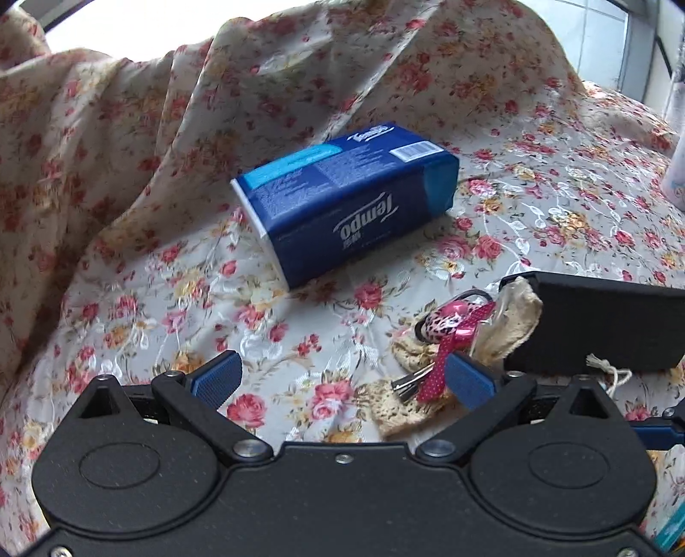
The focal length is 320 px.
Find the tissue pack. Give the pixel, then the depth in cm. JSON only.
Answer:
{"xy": [351, 202], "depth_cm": 20.5}

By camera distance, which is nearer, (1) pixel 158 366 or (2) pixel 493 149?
(1) pixel 158 366

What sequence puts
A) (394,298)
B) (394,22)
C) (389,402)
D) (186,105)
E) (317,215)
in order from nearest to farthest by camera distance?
(389,402), (317,215), (394,298), (186,105), (394,22)

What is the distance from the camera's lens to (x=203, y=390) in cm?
9.6

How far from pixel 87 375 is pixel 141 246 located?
0.150 m

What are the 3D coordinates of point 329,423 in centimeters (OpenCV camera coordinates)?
(-0.9, 8.0, 16.5)

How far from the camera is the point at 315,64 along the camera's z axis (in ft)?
0.922

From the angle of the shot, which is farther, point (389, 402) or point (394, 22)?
point (394, 22)

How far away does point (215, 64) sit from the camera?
247mm

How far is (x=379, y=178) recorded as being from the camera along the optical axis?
0.208m

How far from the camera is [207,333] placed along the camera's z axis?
0.686ft

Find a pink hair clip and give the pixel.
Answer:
(450, 326)

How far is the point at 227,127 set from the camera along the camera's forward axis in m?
0.292

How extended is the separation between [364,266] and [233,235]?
11.8 cm

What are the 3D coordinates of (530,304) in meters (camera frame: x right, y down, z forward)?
(0.090, 0.012, 0.136)

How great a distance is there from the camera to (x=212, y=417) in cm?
6.8

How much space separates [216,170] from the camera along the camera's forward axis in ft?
1.009

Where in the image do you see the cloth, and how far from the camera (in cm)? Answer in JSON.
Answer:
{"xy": [129, 172], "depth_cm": 26.8}

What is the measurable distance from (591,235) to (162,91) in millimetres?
454

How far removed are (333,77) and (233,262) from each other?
221 mm

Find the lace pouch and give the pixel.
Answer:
(510,326)
